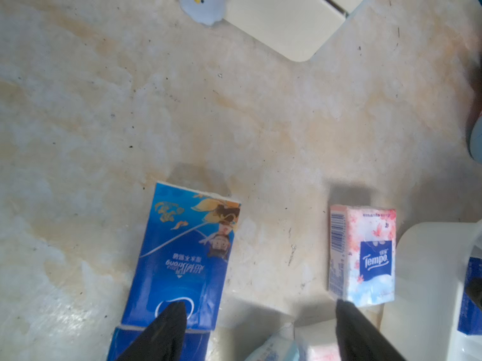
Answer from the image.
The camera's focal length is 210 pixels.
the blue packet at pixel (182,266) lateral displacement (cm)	4.7 left
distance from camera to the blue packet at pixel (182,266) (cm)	12.0
